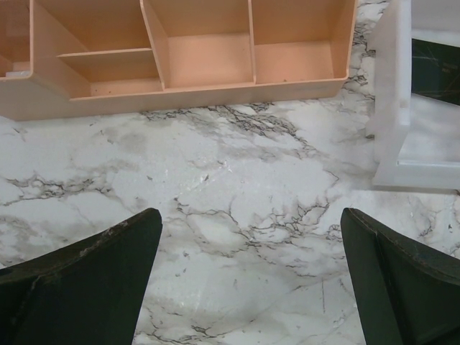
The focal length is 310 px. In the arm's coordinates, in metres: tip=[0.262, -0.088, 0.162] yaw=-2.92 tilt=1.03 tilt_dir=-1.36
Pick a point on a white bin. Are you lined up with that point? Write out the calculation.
White bin: pixel (449, 146)
Where the gripper would land if lowered straight down: (254, 220)
Gap right in the image ≈ 0.194 m
Gap up in the image ≈ 0.072 m
Image right, in the arm's axes = (cos(yaw), sin(yaw)) = (cos(-2.92), sin(-2.92)) = (-0.976, -0.220)
Image up, in the arm's axes = (-sin(yaw), cos(yaw)) = (0.220, -0.976)
Move = gap right × image right + gap up × image up = 0.194 × (-0.976, -0.220) + 0.072 × (0.220, -0.976) = (-0.174, -0.113) m
Target = tip + move = (0.262, -0.088) + (-0.174, -0.113) = (0.088, -0.201) m
Length of the move = √((-0.174)² + (-0.113)²) = 0.207 m
Lined up (within 0.02 m)? 0.207 ≥ 0.02, so no
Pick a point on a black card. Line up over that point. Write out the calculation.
Black card: pixel (443, 61)
Where the gripper would land if lowered straight down: (254, 220)
Gap right in the image ≈ 0.191 m
Gap up in the image ≈ 0.159 m
Image right, in the arm's axes = (cos(yaw), sin(yaw)) = (cos(-2.92), sin(-2.92)) = (-0.976, -0.220)
Image up, in the arm's axes = (-sin(yaw), cos(yaw)) = (0.220, -0.976)
Move = gap right × image right + gap up × image up = 0.191 × (-0.976, -0.220) + 0.159 × (0.220, -0.976) = (-0.151, -0.197) m
Target = tip + move = (0.262, -0.088) + (-0.151, -0.197) = (0.111, -0.285) m
Length of the move = √((-0.151)² + (-0.197)²) = 0.248 m
Lined up to begin with (within 0.02 m)? 0.248 ≥ 0.02, so no
